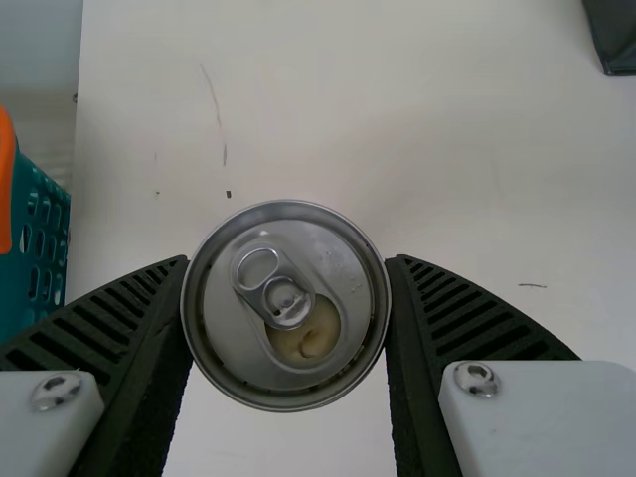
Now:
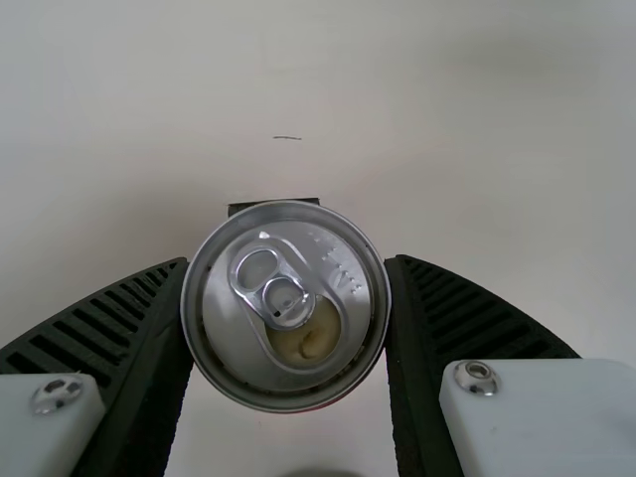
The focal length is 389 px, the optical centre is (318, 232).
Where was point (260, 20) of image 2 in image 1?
[492, 146]
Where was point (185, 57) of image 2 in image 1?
[423, 193]
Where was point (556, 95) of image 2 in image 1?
out of view
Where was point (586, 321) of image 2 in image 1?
out of view
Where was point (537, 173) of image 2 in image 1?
out of view
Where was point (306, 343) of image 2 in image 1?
moved
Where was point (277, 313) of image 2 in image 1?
moved
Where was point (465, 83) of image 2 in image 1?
out of view
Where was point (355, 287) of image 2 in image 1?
moved
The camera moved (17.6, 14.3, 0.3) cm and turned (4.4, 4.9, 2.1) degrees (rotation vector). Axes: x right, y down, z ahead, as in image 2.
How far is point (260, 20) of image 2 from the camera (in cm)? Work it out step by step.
In image 1: (492, 146)
Lens distortion: small
Without the rotation = (492, 146) rotated by (-4.4, -4.9, -2.1) degrees = (449, 174)
Disparity in x = 449 - 260 = 189 px
Pixels from centre = 449 - 318 = 131 px
Depth = (focal length * move right - pixels from centre * move ahead) / disparity = (389 * 17.6 - 131 * 0.3) / 189 = (6846.4 - 39.3) / 189 = 6807.1 / 189 = 36.0 cm
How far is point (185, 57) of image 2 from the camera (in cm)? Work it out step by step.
In image 1: (423, 193)
Lens distortion: small
Without the rotation = (423, 193) rotated by (-4.4, -4.9, -2.1) degrees = (387, 220)
Disparity in x = 387 - 185 = 202 px
Pixels from centre = 387 - 318 = 69 px
Depth = (focal length * move right - pixels from centre * move ahead) / disparity = (389 * 17.6 - 69 * 0.3) / 202 = (6846.4 - 20.7) / 202 = 6825.7 / 202 = 33.8 cm
